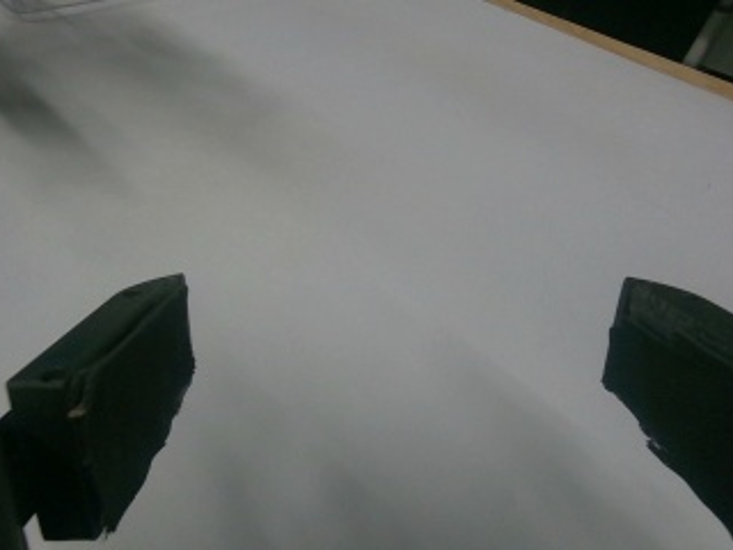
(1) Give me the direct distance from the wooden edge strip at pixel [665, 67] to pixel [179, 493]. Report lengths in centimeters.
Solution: 42.7 cm
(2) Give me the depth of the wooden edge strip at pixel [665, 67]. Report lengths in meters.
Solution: 0.380 m
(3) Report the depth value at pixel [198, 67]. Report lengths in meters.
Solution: 0.293 m
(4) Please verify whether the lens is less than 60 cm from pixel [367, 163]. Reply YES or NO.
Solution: YES
